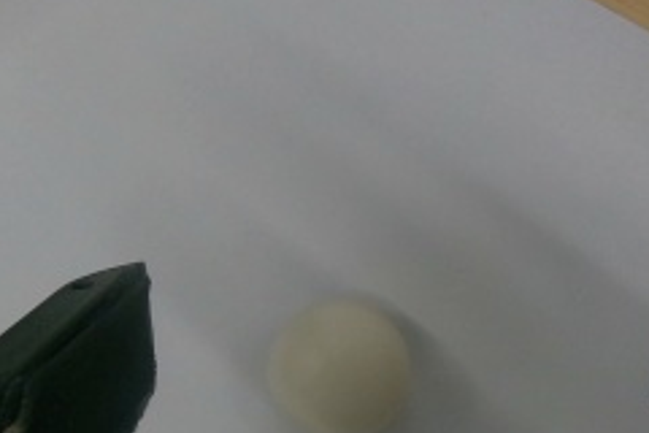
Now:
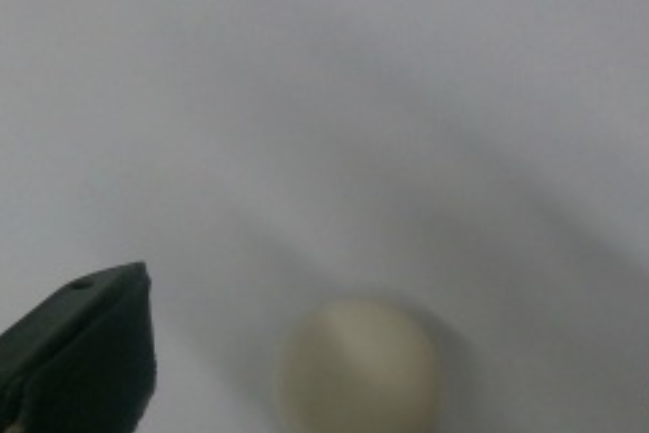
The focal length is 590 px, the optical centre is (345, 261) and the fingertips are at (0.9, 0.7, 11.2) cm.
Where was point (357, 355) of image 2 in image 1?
[345, 351]
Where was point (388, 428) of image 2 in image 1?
[368, 410]
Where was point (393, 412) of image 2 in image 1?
[373, 396]
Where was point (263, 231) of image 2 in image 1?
[262, 243]
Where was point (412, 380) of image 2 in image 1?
[391, 372]
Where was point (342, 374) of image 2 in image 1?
[329, 363]
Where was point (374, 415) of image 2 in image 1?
[357, 398]
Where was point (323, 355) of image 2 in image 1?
[314, 349]
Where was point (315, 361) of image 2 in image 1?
[307, 354]
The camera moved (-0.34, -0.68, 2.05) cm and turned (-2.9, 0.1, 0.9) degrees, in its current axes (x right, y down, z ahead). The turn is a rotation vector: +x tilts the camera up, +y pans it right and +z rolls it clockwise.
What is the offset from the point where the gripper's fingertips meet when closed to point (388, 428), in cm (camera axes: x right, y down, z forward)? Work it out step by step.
Same point in image 1: (368, 410)
Lens distortion: small
Without the rotation = (368, 410) rotated by (2.9, -0.1, -0.9) degrees = (369, 378)
Shift in y = 378 - 428 = -50 px
Pixels from centre = 378 - 261 = 117 px
Depth = (focal length * move down - pixels from centre * move ahead) / shift = (590 * (-0.68) - 117 * 2.05) / (-50) = (-401.2 - 239.85) / (-50) = -641.05 / (-50) = 12.8 cm
Right of the camera = (x - centre x) * depth / focal length = (388 - 345) * 12.8 / 590 = 0.9 cm
Down from the camera = (y - centre y) * depth / focal length = (428 - 261) * 12.8 / 590 = 3.6 cm
Offset = (right, down, depth) - fingertips = (0.9, 3.6, 12.8) - (0.9, 0.7, 11.2) = (0.0, 2.9, 1.6) cm
Would the fingertips close on that exact spot? no
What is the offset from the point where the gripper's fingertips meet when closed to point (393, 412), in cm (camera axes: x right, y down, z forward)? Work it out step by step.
Same point in image 1: (373, 396)
Lens distortion: small
Without the rotation = (373, 396) rotated by (2.9, -0.1, -0.9) degrees = (374, 364)
Shift in y = 364 - 412 = -48 px
Pixels from centre = 364 - 261 = 103 px
Depth = (focal length * move down - pixels from centre * move ahead) / shift = (590 * (-0.68) - 103 * 2.05) / (-48) = (-401.2 - 211.15) / (-48) = -612.35 / (-48) = 12.8 cm
Right of the camera = (x - centre x) * depth / focal length = (393 - 345) * 12.8 / 590 = 1.0 cm
Down from the camera = (y - centre y) * depth / focal length = (412 - 261) * 12.8 / 590 = 3.3 cm
Offset = (right, down, depth) - fingertips = (1.0, 3.3, 12.8) - (0.9, 0.7, 11.2) = (0.1, 2.6, 1.6) cm
Would the fingertips close on that exact spot? no
